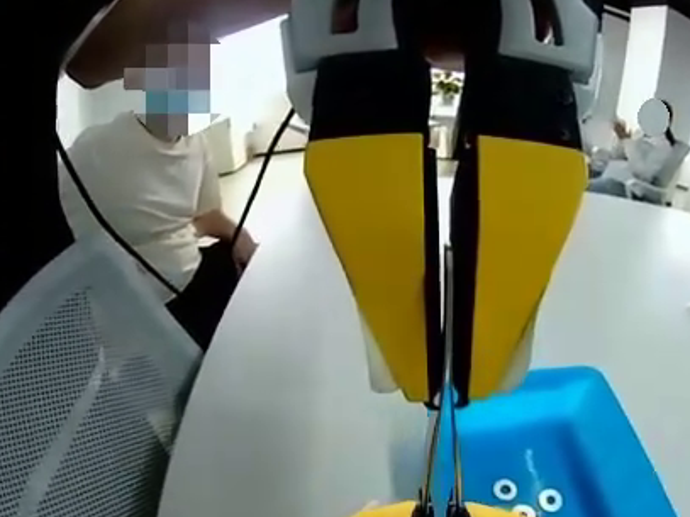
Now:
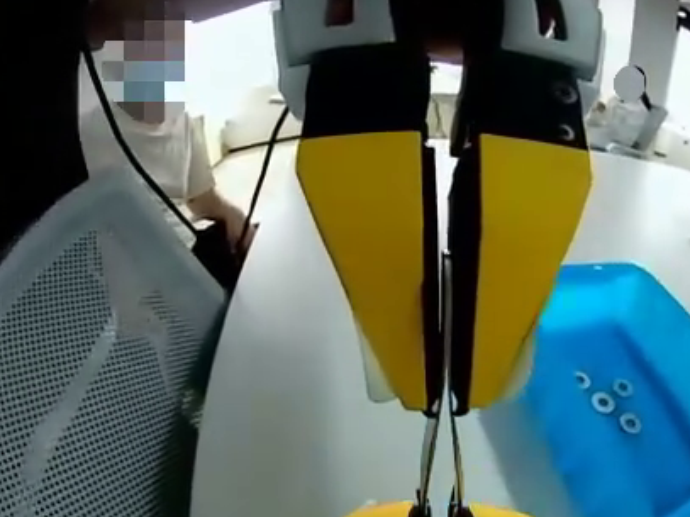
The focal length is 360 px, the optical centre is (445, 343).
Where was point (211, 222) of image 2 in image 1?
[215, 240]
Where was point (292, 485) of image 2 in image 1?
out of view
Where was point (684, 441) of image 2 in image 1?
out of view
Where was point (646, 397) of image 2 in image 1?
[581, 503]
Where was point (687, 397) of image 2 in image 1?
[625, 508]
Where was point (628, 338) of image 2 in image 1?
[578, 434]
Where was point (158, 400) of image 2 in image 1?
[134, 447]
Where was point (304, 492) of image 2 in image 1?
out of view
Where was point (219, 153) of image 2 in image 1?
[244, 156]
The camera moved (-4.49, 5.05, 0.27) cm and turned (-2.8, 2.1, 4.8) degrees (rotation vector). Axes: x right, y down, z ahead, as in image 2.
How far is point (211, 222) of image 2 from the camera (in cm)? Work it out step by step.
Match in image 1: (215, 240)
Lens distortion: too large to triangulate
Depth: about 74.7 cm
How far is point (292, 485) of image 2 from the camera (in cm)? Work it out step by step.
Match in image 1: out of view, so can't triangulate
Depth: about 16.1 cm
